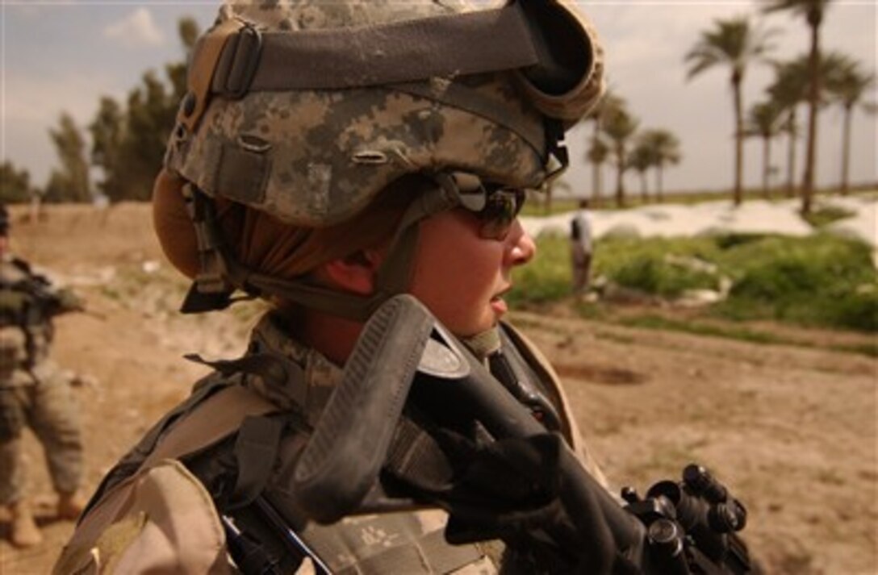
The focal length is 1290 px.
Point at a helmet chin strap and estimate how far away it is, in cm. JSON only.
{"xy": [302, 289], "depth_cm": 92.9}
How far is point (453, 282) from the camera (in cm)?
91.5
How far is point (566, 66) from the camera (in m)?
0.932
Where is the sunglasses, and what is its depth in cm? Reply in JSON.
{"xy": [497, 210], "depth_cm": 92.1}
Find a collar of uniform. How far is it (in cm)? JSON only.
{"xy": [302, 358], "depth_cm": 92.9}
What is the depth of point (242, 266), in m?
0.967
